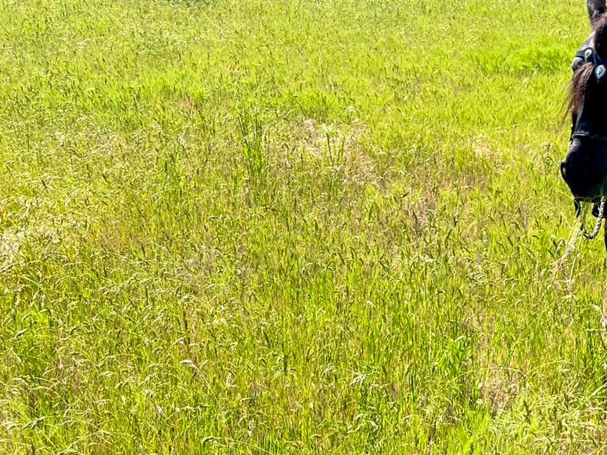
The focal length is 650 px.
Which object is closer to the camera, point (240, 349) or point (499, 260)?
point (240, 349)

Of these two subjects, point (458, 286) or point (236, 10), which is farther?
point (236, 10)

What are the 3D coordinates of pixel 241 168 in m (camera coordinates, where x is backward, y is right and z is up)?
(-6.40, -0.61, 0.60)

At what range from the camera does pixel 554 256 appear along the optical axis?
177 inches

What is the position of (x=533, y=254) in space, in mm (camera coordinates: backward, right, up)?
(-4834, 1712, -188)

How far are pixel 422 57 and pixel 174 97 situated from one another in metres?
4.25

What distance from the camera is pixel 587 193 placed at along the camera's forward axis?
9.10ft

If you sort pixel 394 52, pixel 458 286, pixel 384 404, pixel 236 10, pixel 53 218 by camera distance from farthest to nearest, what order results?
1. pixel 236 10
2. pixel 394 52
3. pixel 53 218
4. pixel 458 286
5. pixel 384 404

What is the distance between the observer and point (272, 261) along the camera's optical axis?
16.0 ft

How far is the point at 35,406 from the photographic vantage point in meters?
3.64

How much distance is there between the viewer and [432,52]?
1076 cm

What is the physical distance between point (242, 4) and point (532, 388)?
1256 cm

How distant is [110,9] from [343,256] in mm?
11040

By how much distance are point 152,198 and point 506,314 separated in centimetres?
316

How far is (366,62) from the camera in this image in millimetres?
10125

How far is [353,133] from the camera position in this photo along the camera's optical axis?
7571 millimetres

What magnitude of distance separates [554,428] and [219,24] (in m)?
10.9

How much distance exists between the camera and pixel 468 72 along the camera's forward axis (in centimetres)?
958

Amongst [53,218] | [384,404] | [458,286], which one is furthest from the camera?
[53,218]

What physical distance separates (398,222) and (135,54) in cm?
671

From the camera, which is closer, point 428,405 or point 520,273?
point 428,405

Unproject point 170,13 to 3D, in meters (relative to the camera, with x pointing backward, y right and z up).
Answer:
(-13.41, -2.81, 4.54)

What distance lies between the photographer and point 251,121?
7.58 m
